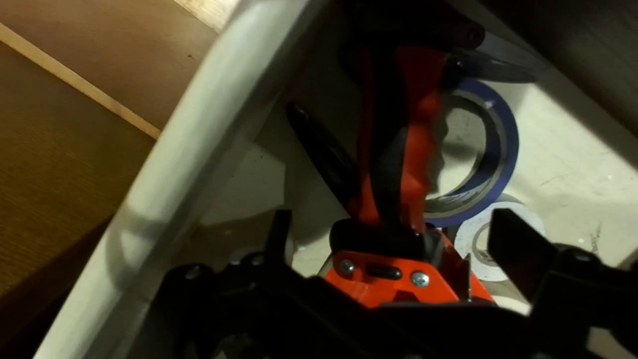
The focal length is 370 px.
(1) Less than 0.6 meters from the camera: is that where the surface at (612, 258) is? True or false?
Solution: True.
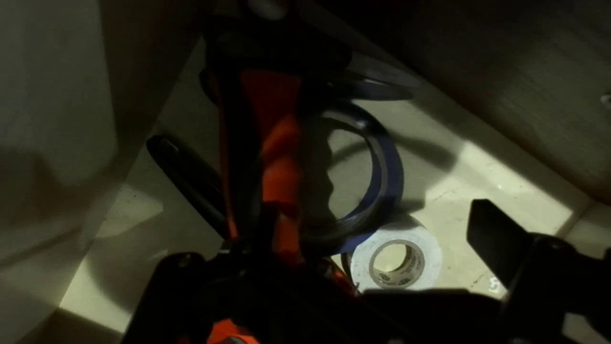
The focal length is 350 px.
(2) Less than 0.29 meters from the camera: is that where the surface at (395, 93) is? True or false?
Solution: True.
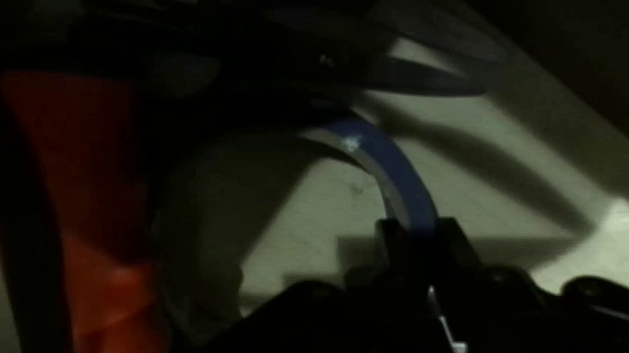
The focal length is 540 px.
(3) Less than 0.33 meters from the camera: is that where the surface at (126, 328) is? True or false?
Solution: True.
